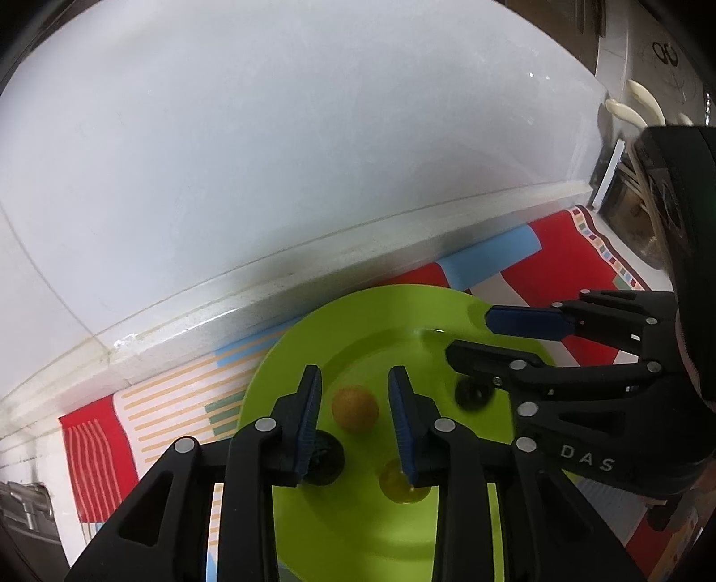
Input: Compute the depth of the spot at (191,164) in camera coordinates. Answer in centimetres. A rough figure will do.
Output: approx. 10 cm
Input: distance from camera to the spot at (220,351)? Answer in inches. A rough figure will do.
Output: approx. 7 in
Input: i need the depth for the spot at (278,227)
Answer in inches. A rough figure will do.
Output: approx. 6 in
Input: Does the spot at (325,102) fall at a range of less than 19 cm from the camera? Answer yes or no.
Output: yes
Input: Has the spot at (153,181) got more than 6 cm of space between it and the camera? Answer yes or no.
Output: yes
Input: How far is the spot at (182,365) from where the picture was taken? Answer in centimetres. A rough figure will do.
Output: approx. 16 cm
